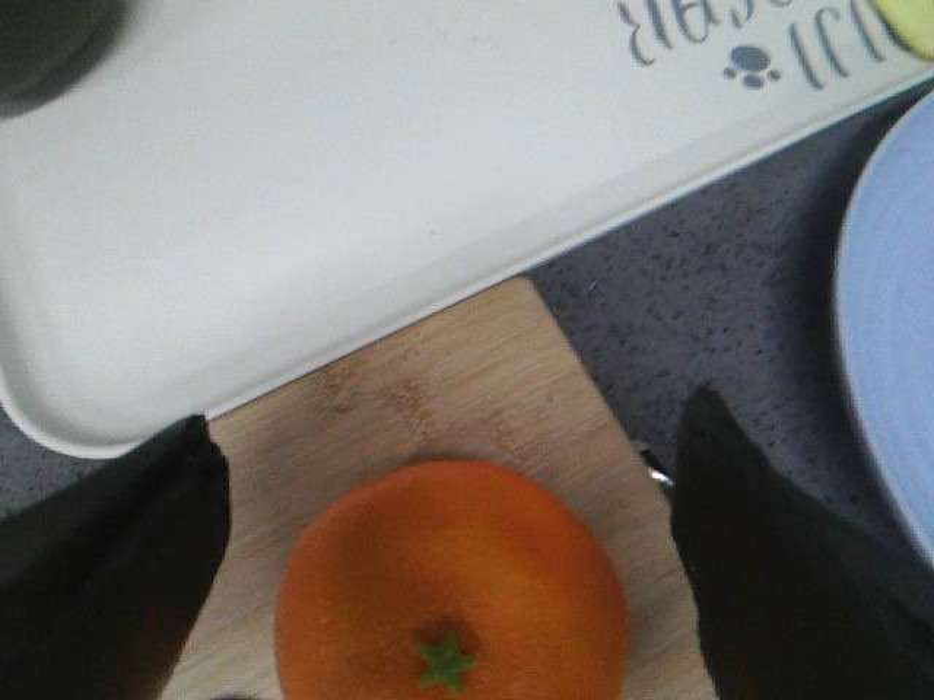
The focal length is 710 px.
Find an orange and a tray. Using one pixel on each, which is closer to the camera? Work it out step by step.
Orange: pixel (448, 579), depth: about 13.9 cm
Tray: pixel (273, 181), depth: about 24.0 cm
Compare the depths: 13.9 < 24.0
Answer: orange
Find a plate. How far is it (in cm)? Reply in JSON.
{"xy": [886, 247], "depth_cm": 23.1}
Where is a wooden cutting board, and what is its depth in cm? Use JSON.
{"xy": [485, 379], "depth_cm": 20.6}
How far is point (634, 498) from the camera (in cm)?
19.8
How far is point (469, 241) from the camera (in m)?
0.234
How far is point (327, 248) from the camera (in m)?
0.232
